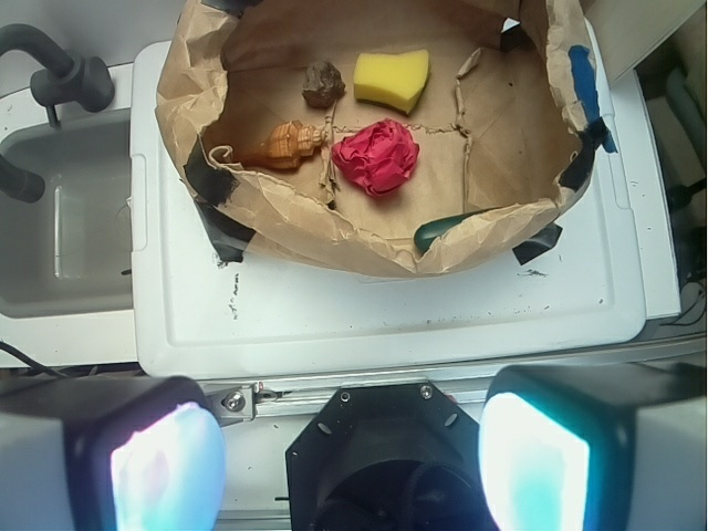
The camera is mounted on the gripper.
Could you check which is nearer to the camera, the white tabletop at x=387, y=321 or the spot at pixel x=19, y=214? The white tabletop at x=387, y=321
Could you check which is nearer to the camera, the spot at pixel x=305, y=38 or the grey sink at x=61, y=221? The spot at pixel x=305, y=38
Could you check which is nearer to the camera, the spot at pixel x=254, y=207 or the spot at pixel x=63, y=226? The spot at pixel x=254, y=207
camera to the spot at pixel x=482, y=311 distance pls 28.3 centimeters
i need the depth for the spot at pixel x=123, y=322 31.9 centimeters
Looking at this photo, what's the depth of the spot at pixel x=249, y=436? 30.3 centimeters
